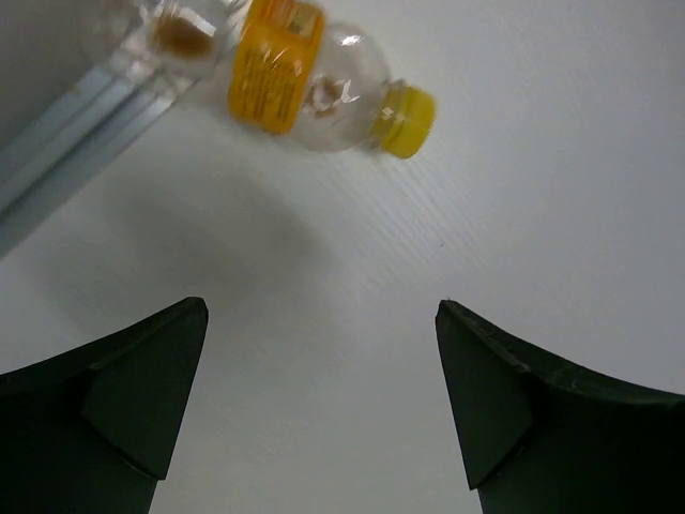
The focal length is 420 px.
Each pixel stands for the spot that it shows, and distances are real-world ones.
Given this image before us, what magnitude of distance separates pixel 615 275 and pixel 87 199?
1.034 ft

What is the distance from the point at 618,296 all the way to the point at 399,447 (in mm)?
176

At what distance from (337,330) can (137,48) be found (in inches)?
6.89

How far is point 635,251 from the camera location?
0.268 metres

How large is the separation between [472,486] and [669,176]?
0.820ft

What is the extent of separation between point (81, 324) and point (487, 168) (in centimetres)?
23.9

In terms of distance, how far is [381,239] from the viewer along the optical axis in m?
0.239

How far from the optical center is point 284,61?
0.156 m

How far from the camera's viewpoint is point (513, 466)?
8.6cm

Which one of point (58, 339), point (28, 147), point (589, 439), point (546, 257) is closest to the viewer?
point (589, 439)

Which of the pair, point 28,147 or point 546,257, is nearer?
point 28,147

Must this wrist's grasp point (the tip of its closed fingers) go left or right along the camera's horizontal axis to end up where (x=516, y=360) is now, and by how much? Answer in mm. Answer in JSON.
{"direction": "right", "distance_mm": 45}

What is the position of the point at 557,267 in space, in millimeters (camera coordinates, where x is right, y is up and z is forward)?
(140, -4, 262)

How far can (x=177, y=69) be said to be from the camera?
194mm

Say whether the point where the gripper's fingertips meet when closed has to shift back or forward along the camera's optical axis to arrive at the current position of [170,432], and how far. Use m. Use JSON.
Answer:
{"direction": "back", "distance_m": 0.029}

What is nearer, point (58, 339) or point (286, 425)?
point (58, 339)

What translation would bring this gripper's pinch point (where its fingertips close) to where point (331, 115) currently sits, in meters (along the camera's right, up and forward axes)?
(0.004, 0.081, 0.036)

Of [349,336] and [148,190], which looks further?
[349,336]

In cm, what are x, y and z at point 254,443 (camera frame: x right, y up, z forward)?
(-5.0, -11.4, 26.1)

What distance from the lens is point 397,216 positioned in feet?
0.777

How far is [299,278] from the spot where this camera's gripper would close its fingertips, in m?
0.090

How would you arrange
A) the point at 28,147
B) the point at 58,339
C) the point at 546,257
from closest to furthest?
the point at 28,147 → the point at 58,339 → the point at 546,257

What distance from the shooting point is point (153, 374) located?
0.109 meters

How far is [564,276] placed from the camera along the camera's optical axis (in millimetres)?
264

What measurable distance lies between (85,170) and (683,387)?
416 millimetres

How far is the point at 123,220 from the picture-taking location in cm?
21.4

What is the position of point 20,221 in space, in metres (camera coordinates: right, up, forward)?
(-0.157, 0.020, 0.208)
